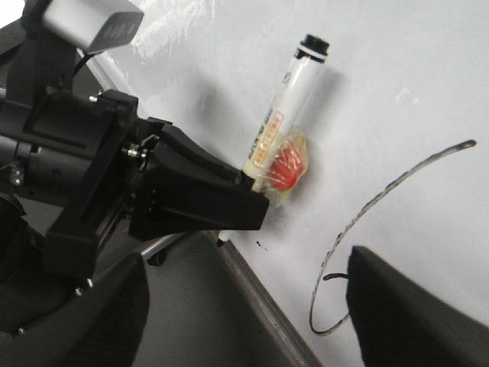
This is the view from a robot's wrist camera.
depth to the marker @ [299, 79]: 20.4 cm
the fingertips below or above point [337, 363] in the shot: above
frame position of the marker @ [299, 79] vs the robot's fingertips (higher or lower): higher
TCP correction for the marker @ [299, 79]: 3.0 cm to the right; 4.8 cm up
